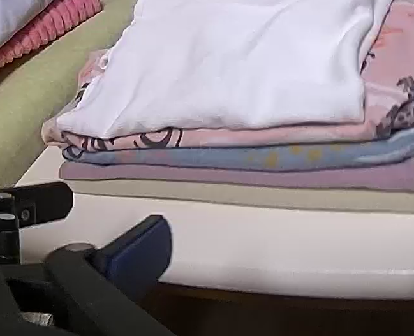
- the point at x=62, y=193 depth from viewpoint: 202 mm
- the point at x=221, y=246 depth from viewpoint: 262 mm
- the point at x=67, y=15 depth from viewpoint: 613 mm
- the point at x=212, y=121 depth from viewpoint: 261 mm
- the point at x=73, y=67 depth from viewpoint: 575 mm
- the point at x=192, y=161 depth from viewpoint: 273 mm
